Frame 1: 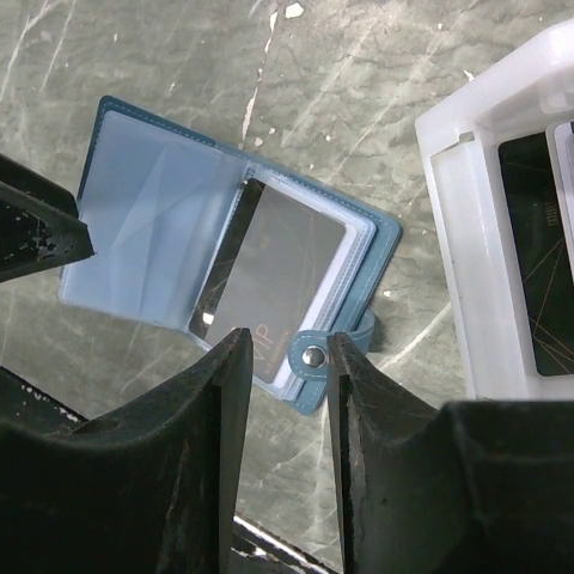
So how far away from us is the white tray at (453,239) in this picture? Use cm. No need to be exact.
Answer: 16
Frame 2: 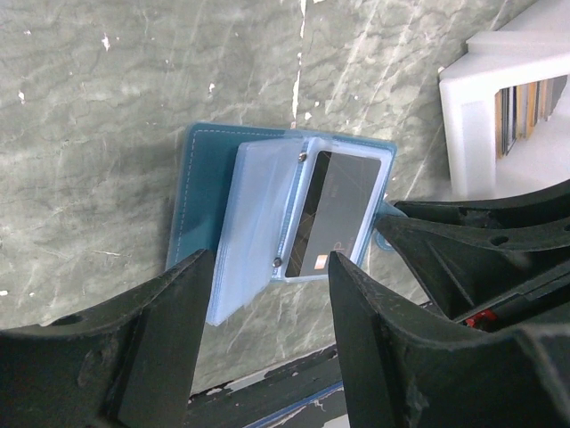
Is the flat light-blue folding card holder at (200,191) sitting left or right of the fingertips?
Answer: left
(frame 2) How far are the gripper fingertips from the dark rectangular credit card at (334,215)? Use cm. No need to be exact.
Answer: 9
